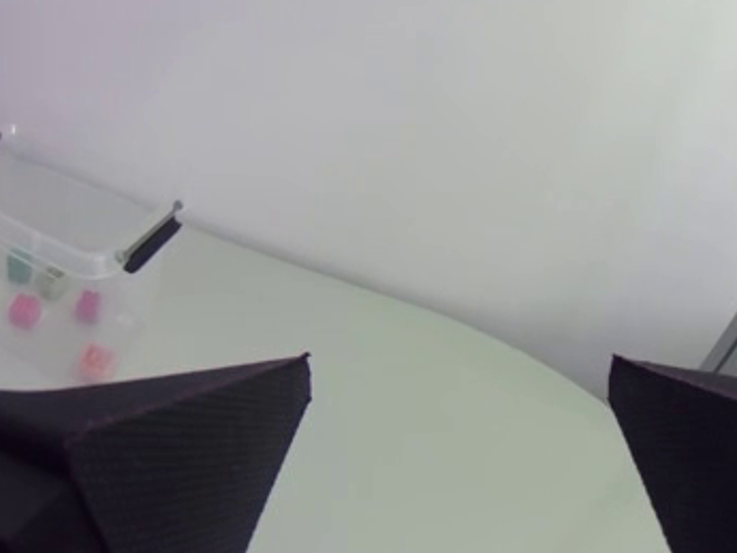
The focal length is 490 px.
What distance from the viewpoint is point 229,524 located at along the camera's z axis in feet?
0.243

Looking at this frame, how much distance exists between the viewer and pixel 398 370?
2.054 feet

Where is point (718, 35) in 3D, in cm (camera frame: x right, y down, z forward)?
(53.0, -37.9, 54.1)

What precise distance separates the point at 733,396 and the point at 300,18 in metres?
0.697

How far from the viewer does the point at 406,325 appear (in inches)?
28.60

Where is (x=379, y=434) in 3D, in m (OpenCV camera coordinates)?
(0.007, 0.173, 0.515)

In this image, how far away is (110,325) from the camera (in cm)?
51.3

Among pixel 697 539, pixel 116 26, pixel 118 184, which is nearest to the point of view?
pixel 697 539

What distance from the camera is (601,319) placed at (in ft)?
2.606

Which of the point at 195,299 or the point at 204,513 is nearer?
the point at 204,513

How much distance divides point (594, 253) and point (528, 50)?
34.9 centimetres

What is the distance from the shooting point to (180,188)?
75.4 cm

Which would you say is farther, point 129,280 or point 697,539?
point 129,280

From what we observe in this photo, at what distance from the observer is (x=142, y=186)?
0.759 meters

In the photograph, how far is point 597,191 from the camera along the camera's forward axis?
68.9cm

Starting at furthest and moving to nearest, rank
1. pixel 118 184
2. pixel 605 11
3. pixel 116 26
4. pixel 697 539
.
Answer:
pixel 118 184 > pixel 116 26 > pixel 605 11 > pixel 697 539

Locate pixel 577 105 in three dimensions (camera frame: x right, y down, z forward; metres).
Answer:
(0.300, -0.251, 0.632)

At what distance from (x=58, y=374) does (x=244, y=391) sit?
1.531 feet

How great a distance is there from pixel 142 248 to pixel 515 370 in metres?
0.548

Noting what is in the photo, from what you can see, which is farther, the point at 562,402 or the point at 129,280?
the point at 562,402

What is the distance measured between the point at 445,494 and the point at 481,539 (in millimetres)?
62

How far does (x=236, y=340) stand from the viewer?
0.573 metres

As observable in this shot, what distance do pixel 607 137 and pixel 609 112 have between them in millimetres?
40
